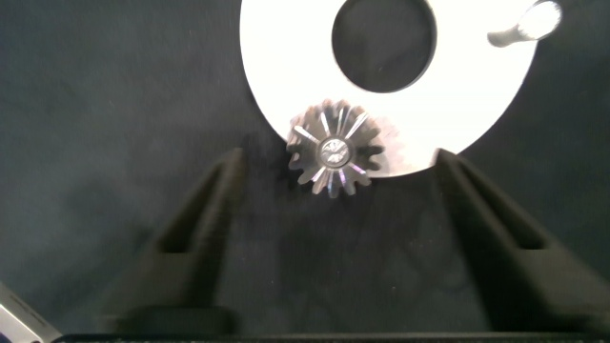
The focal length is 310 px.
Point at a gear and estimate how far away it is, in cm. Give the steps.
Pixel: (334, 132)
Edge pixels: (288, 138), (370, 156)
Apparent span = √((370 - 288)² + (156 - 138)²) = 84 px
Physical span ≈ 3.8 cm
Distance from the camera = focal length · physical span / apparent span = 310 · 3.8 / 84 = 14.0 cm
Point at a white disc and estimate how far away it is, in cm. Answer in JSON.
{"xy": [435, 114], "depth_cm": 15.5}
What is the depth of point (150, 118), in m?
0.171
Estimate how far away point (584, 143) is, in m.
0.161
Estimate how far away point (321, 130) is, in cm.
13.5
